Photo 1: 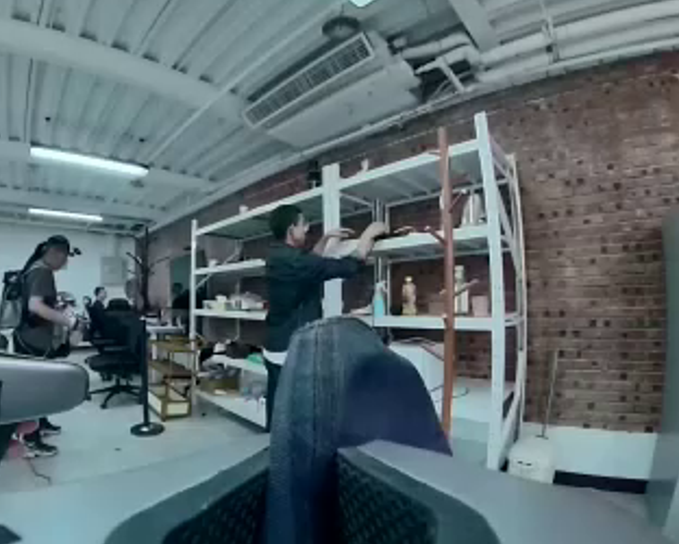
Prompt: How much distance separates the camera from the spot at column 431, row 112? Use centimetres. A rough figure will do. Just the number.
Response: 231

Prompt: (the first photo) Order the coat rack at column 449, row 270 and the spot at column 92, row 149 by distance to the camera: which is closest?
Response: coat rack at column 449, row 270

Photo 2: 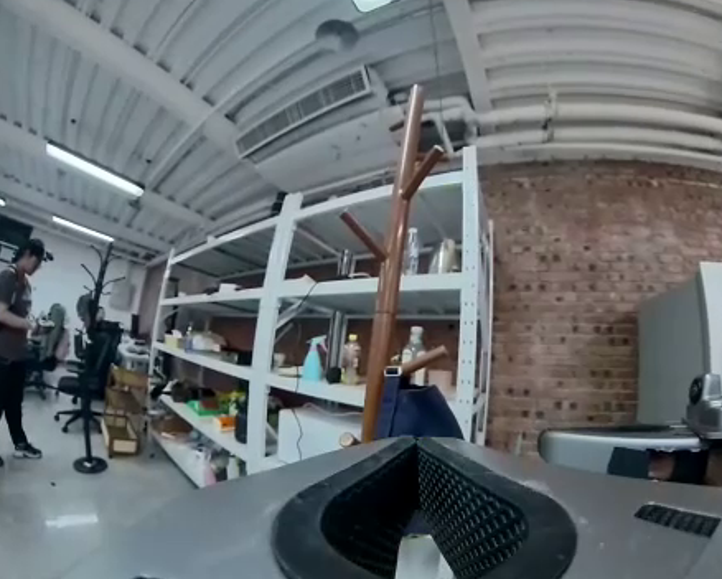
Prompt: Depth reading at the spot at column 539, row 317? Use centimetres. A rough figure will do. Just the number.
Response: 110

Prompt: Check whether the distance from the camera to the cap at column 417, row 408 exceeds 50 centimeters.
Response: Nope

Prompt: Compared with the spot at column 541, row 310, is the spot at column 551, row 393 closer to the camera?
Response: Yep

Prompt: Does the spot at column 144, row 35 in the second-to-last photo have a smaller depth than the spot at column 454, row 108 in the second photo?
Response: Nope

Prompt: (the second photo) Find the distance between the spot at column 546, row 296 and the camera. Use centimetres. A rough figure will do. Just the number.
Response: 111

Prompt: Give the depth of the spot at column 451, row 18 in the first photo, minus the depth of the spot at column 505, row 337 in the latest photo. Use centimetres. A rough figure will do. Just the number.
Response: 58

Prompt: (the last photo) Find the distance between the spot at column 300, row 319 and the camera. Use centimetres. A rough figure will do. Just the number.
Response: 196

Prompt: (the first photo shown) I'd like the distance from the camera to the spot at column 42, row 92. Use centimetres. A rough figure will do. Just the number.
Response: 194

